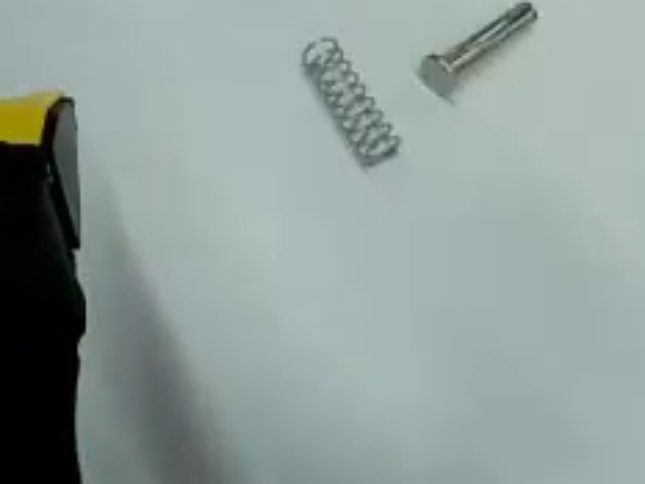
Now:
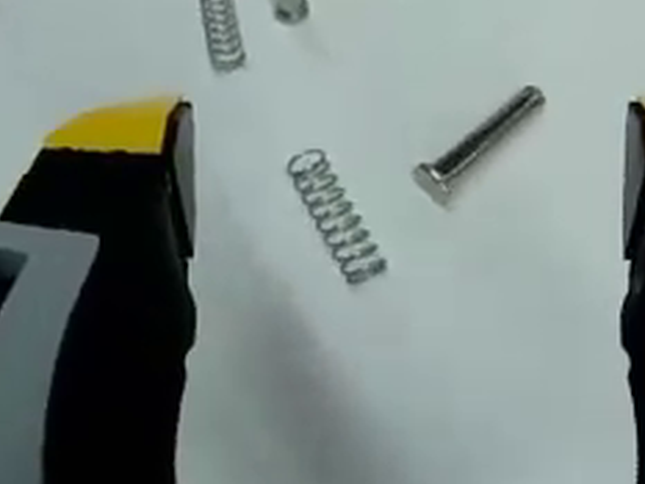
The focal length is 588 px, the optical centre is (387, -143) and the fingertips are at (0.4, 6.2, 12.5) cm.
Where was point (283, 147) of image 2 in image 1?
[298, 38]
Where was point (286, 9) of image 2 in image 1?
out of view
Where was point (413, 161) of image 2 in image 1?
[422, 54]
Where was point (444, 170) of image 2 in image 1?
[451, 61]
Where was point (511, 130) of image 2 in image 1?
[510, 37]
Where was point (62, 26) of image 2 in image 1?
out of view
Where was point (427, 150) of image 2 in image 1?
[434, 46]
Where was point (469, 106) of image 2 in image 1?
[465, 18]
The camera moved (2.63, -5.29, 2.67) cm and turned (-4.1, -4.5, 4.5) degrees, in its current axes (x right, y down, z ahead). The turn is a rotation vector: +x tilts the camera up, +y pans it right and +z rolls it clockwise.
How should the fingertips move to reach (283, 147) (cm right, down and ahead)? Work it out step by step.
Same point in image 1: (298, 38)
Lens distortion: too large to triangulate
Depth ≈ 20.6 cm
Right of the camera ≈ -4.0 cm
Down from the camera ≈ 11.3 cm
Offset = (right, down, depth) - fingertips = (-4.0, 11.3, 20.6) - (0.4, 6.2, 12.5) = (-4.4, 5.1, 8.1) cm
Between the fingers? no
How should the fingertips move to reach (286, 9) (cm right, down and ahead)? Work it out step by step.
Same point in image 1: out of view, so can't triangulate
Depth ≈ 25.3 cm
Right of the camera ≈ -4.5 cm
Down from the camera ≈ 6.8 cm
Offset = (right, down, depth) - fingertips = (-4.5, 6.8, 25.3) - (0.4, 6.2, 12.5) = (-4.9, 0.6, 12.8) cm
Between the fingers? no
